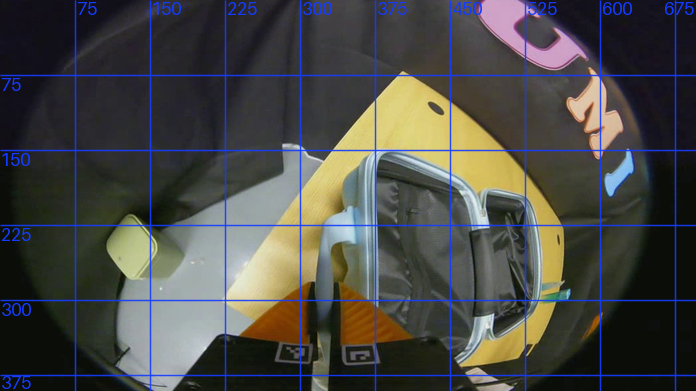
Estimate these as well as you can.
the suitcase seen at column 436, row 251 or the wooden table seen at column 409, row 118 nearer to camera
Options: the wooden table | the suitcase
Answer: the suitcase
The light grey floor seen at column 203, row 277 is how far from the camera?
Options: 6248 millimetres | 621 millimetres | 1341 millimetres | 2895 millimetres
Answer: 621 millimetres
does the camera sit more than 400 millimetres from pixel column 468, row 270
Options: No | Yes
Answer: No
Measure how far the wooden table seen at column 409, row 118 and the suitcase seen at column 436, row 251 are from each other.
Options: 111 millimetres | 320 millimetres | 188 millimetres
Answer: 320 millimetres
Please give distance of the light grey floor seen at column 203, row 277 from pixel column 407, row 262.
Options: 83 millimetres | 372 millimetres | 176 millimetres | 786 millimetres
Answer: 786 millimetres
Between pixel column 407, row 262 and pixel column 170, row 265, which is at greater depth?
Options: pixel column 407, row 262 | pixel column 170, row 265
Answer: pixel column 170, row 265
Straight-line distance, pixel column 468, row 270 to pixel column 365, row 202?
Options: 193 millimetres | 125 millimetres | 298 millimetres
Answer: 193 millimetres
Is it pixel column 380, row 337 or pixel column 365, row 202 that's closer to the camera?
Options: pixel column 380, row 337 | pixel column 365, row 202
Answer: pixel column 380, row 337
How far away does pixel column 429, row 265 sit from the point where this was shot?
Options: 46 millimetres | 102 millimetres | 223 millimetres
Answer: 223 millimetres
